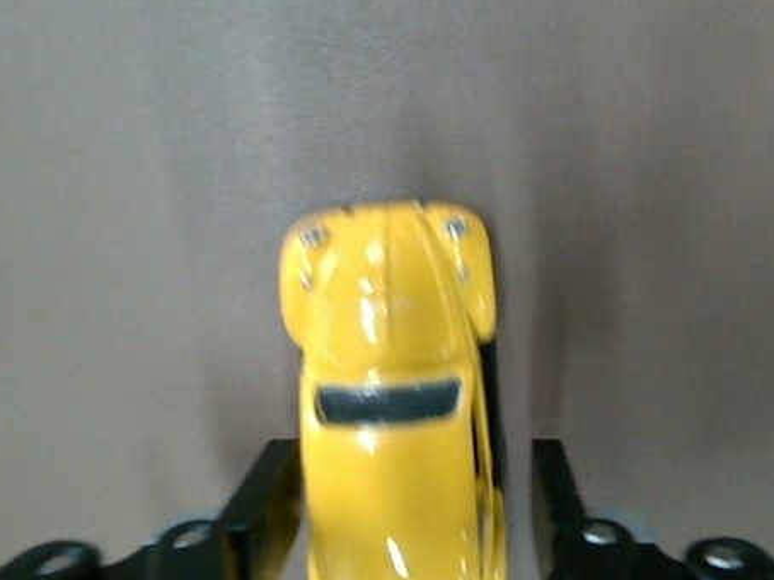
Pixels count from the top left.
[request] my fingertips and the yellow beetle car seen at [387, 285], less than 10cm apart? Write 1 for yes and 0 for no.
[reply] 1
